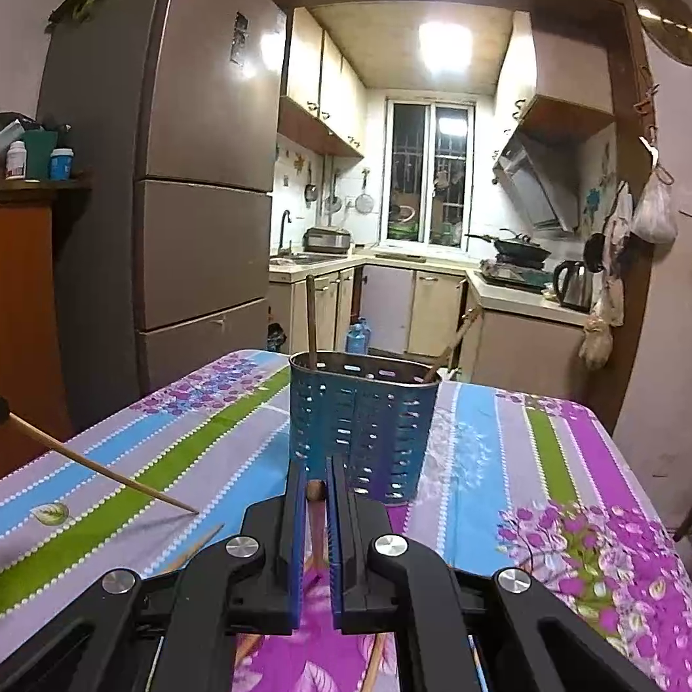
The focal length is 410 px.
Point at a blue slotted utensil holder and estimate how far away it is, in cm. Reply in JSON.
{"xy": [367, 409], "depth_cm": 38.1}
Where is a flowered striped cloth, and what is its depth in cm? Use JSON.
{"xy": [527, 480], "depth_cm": 44.2}
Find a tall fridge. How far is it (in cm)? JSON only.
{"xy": [163, 78], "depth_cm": 69.7}
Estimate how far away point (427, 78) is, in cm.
254.7
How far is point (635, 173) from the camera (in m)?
0.96
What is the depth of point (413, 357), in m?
3.11
